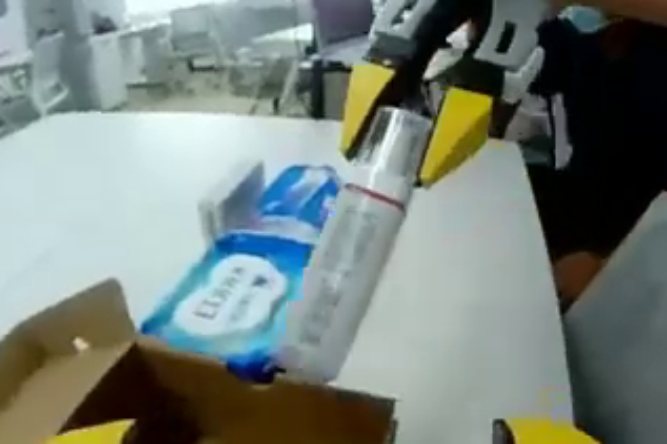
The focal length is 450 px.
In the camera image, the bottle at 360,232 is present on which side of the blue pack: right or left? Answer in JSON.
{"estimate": "right"}

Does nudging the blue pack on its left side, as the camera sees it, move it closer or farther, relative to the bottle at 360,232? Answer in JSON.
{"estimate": "closer"}

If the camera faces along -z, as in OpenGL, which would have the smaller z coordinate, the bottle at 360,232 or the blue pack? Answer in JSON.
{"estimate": "the blue pack"}

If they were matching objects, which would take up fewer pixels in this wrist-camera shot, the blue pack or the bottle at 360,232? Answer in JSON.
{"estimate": "the blue pack"}

